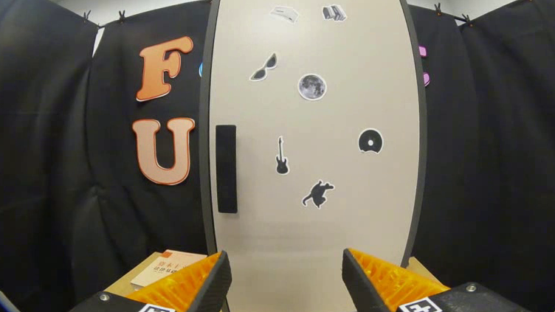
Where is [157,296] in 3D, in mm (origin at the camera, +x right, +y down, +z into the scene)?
(-56, 75, 83)

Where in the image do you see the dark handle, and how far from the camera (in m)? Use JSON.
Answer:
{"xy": [226, 170], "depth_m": 0.343}

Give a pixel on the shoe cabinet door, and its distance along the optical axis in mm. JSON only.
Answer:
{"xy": [312, 152], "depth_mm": 371}

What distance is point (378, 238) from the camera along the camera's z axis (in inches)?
15.02

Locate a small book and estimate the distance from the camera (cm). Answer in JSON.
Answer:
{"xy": [166, 268], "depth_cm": 62.5}

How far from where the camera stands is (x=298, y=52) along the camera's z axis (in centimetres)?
35.9

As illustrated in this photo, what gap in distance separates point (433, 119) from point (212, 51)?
3.074 feet

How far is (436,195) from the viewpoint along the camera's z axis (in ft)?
2.921

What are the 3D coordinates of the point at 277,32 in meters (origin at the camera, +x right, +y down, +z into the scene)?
(0.000, -0.237, 0.358)

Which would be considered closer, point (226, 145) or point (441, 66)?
point (226, 145)

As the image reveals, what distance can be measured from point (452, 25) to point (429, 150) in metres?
0.785

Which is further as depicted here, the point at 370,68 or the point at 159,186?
the point at 159,186

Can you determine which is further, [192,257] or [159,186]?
[159,186]

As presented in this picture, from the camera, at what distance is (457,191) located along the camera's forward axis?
86.4 centimetres

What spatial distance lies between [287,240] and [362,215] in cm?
13.5

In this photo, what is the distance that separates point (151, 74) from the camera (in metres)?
0.982

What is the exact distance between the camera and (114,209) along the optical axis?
1020mm

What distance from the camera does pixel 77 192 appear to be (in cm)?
93.0

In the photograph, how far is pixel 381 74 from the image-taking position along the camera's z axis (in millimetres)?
360

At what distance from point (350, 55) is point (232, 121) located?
0.757 ft
